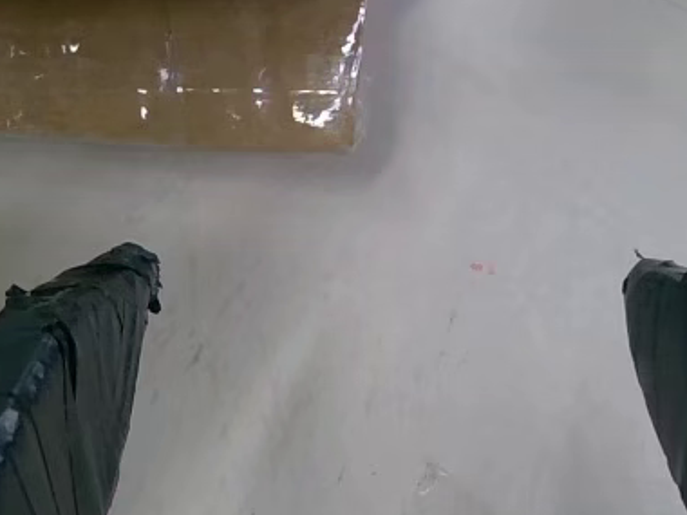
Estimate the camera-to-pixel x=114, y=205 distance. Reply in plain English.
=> Looks like 0.179 metres.
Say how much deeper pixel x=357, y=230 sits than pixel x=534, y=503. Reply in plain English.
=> I'd say 0.035 metres.
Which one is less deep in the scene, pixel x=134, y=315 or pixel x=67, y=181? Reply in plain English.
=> Pixel x=134, y=315 is the nearer one.
